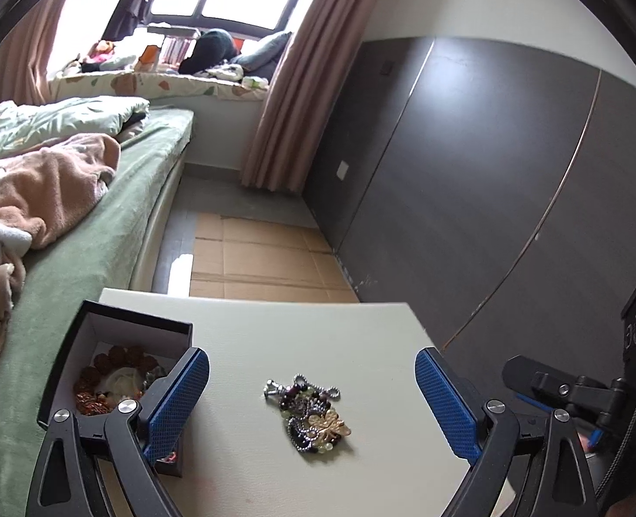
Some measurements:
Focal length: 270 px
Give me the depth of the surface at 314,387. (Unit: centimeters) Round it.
Somewhere near 25 centimetres.
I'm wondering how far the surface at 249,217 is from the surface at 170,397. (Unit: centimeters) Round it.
Estimated: 138 centimetres.
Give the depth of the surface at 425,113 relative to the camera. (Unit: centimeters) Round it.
I'd say 86 centimetres.
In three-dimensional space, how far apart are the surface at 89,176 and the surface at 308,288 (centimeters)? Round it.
roughly 89 centimetres
